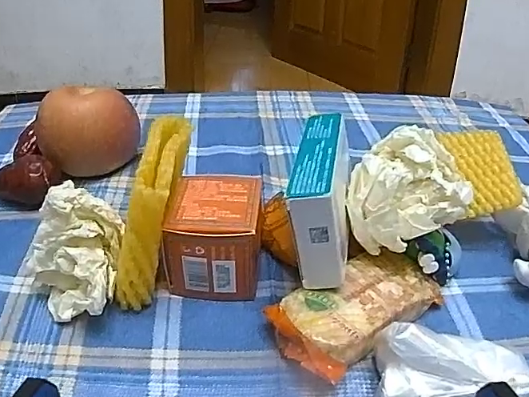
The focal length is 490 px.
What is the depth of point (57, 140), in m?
0.307
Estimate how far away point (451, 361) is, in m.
0.189
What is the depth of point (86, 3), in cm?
141.3
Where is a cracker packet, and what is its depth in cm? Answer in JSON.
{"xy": [326, 332], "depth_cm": 20.8}
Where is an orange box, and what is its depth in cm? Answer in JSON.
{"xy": [211, 220], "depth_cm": 23.0}
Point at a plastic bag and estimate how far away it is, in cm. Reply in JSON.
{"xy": [424, 368], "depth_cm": 19.2}
